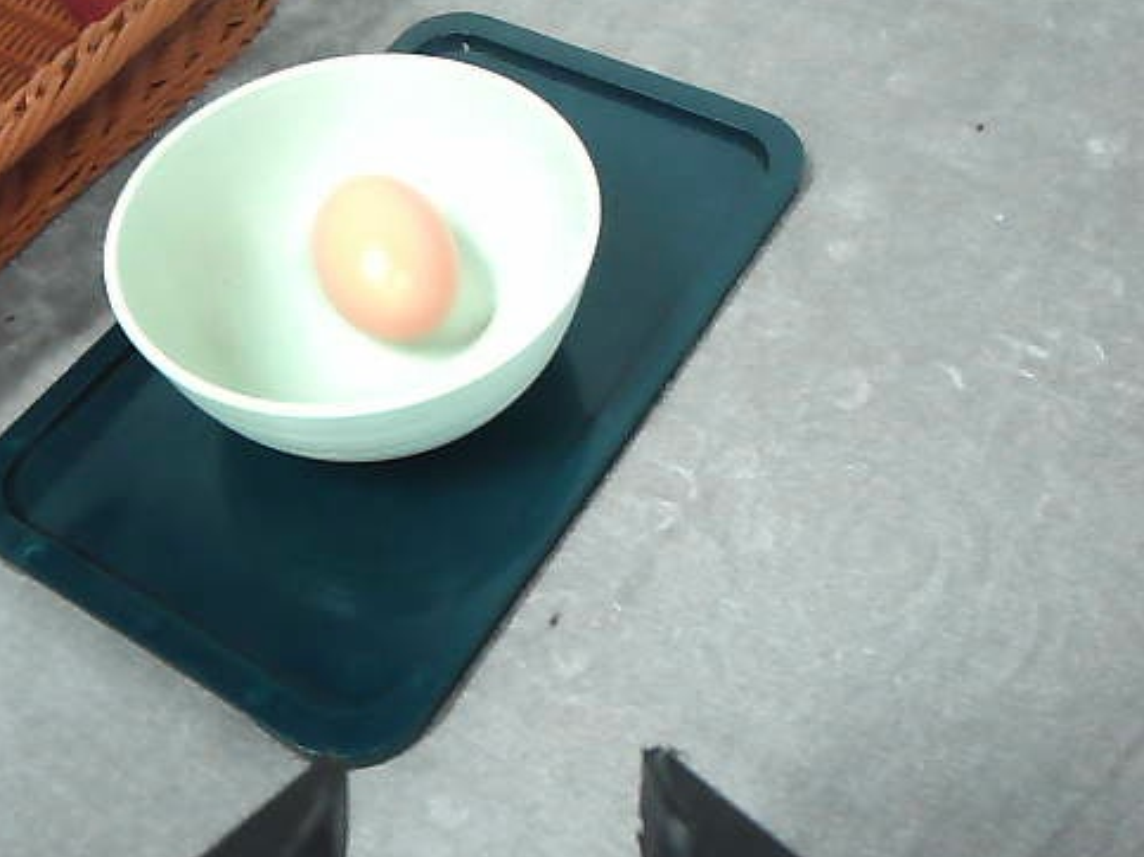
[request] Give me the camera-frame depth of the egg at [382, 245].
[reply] That's 31.1 cm.
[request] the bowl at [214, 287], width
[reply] Around 12.6 cm, I'd say.
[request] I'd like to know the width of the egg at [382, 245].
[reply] roughly 5.0 cm
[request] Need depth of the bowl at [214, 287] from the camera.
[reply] It's roughly 31.7 cm from the lens.
